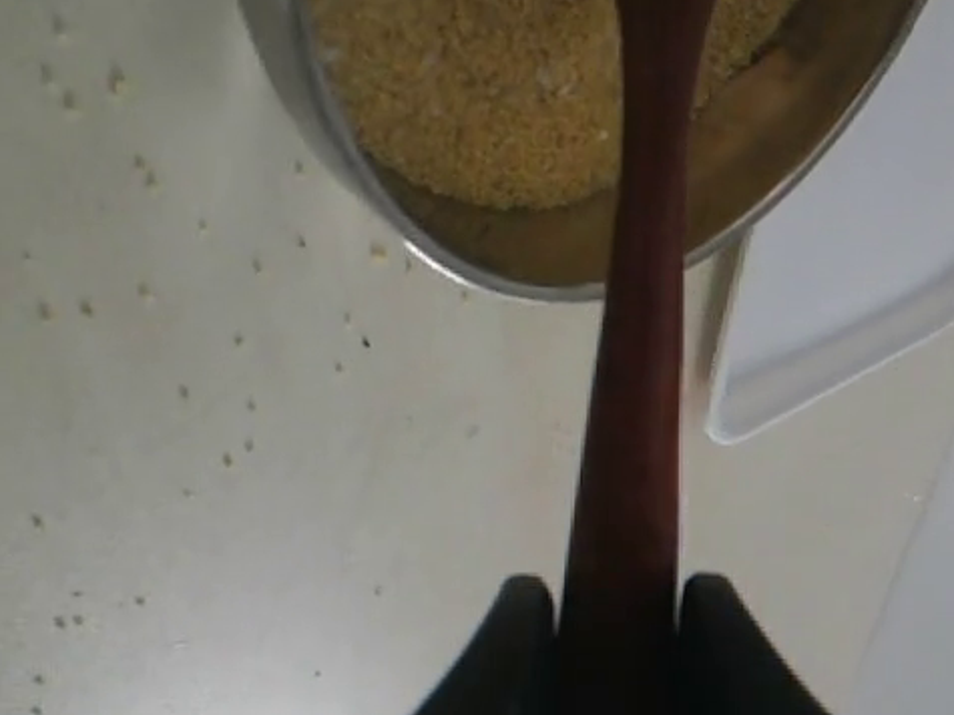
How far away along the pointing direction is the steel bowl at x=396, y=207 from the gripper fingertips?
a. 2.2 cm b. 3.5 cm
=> b
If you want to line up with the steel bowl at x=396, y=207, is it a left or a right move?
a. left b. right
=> a
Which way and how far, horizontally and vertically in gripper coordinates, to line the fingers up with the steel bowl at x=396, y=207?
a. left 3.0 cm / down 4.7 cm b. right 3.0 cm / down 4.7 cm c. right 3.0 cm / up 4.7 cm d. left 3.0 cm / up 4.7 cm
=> d
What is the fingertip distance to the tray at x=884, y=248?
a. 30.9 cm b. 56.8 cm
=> a
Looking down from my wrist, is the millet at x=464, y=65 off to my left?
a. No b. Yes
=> b
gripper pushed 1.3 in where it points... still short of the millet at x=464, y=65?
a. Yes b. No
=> a
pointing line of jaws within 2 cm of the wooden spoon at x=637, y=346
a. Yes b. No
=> b
